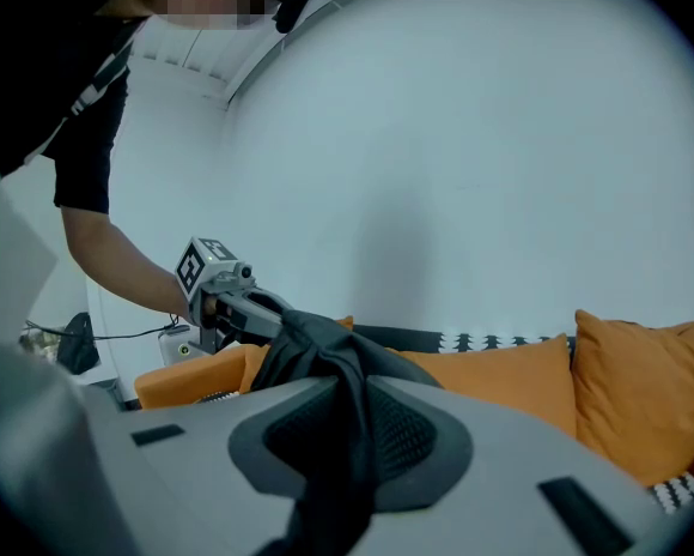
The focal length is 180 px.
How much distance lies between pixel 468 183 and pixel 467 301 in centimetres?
29.8

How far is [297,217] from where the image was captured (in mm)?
762

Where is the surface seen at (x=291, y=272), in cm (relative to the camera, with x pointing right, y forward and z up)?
(-25.1, 80.0, 2.6)

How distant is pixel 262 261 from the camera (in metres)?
0.945

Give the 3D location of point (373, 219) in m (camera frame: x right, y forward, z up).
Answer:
(0.083, 0.549, 0.181)

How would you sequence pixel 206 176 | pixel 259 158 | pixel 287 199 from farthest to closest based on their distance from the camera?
pixel 206 176
pixel 259 158
pixel 287 199

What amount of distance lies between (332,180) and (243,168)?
93.2 centimetres

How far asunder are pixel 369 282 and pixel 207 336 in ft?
1.474

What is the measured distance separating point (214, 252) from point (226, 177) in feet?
5.237

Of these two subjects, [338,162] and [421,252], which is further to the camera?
[338,162]

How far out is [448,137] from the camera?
0.395 m

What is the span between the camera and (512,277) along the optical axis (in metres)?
0.336

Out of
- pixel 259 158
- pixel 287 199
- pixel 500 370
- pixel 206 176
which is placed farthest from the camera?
pixel 206 176

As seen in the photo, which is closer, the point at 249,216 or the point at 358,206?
the point at 358,206

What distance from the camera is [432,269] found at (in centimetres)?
45.4

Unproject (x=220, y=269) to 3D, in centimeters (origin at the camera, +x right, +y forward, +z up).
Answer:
(-17.9, 22.9, 1.5)

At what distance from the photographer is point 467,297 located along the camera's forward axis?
40.3 cm

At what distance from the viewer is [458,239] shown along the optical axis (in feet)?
1.341

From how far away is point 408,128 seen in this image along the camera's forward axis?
458mm

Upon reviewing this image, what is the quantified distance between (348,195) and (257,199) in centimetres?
67.1

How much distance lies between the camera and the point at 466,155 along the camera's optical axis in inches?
14.76

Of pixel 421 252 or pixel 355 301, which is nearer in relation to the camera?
pixel 421 252

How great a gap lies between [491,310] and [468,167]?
1.206 feet
